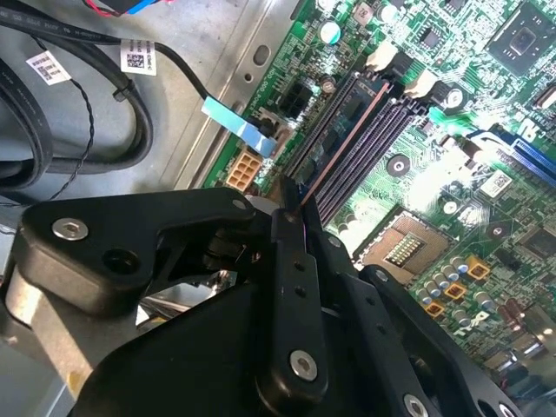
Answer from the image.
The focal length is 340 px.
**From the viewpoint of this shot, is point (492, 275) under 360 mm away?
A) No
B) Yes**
B

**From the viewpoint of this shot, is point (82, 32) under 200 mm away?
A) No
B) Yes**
B

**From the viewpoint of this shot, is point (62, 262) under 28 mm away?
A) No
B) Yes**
A

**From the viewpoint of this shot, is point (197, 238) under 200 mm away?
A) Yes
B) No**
A

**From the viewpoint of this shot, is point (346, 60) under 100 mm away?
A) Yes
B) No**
B

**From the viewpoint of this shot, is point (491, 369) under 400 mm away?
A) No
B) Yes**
B

